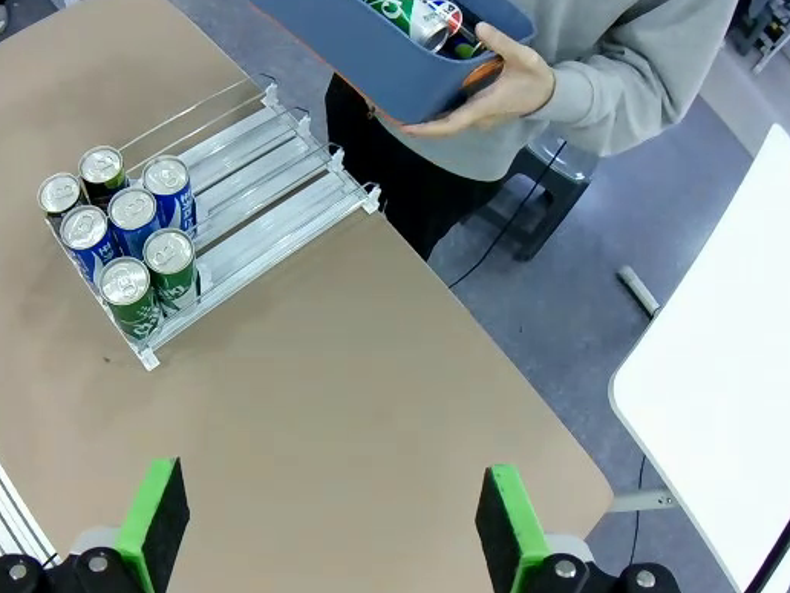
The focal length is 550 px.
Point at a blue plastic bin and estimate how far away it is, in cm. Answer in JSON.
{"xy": [409, 81], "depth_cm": 46.8}
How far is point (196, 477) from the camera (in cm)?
60.3
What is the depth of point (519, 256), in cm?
180.2
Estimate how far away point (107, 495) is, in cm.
58.0
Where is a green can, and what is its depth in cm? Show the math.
Position in the image: (167, 250)
Edges: (152, 277), (195, 260)
Size in the image = √((195 - 152)² + (277 - 260)²) = 46 px
Physical size ≈ 4.7 cm
Distance from the camera = focal length × physical size / size in the image = 550 × 4.7 / 46 = 56.2 cm
